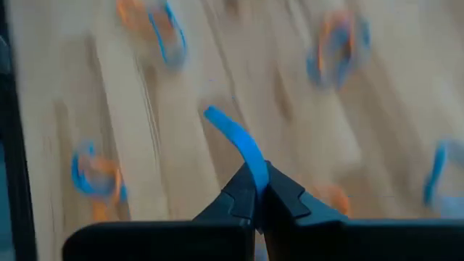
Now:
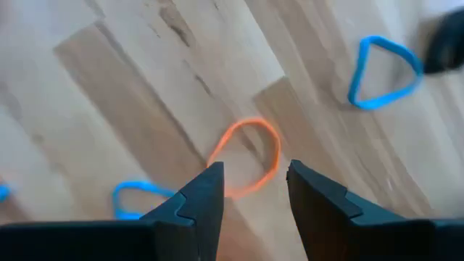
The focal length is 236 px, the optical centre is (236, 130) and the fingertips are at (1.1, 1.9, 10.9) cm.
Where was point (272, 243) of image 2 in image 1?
out of view
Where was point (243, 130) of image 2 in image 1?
[318, 192]
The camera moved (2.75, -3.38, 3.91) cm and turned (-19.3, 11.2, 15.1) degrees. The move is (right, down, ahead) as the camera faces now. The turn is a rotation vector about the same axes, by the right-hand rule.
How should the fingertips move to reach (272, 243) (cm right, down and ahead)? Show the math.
In image 1: out of view, so can't triangulate
Depth by eye ≈ 20.0 cm
Right of the camera = (x − centre x) × depth / focal length = (272 − 236) × 20.0 / 236 = 3.1 cm
Down from the camera = (y − centre y) × depth / focal length = (243 − 130) × 20.0 / 236 = 9.6 cm
Offset = (right, down, depth) − fingertips = (3.1, 9.6, 20.0) − (1.1, 1.9, 10.9) = (2.0, 7.7, 9.1) cm
Between the fingers? no
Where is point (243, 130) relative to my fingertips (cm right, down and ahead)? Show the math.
In image 1: (318, 192)
Lens distortion: small
With the camera's turn undone = (318, 192) rotated by (19.3, -11.2, -15.1) degrees = (270, 95)
Disparity in y = 95 − 130 = -35 px
Pixels from centre = 95 − 130 = -35 px
Depth = (focal length × move down − pixels from centre × move ahead) / disparity = (236 × (-3.38) − (-35) × 3.91) / (-35) = (-797.68 − (-136.85)) / (-35) = -660.83 / (-35) = 18.9 cm
Right of the camera = (x − centre x) × depth / focal length = (243 − 236) × 18.9 / 236 = 0.6 cm
Down from the camera = (y − centre y) × depth / focal length = (130 − 130) × 18.9 / 236 = 0.0 cm
Offset = (right, down, depth) − fingertips = (0.6, 0.0, 18.9) − (1.1, 1.9, 10.9) = (-0.5, -1.9, 8.0) cm
Between the fingers? no
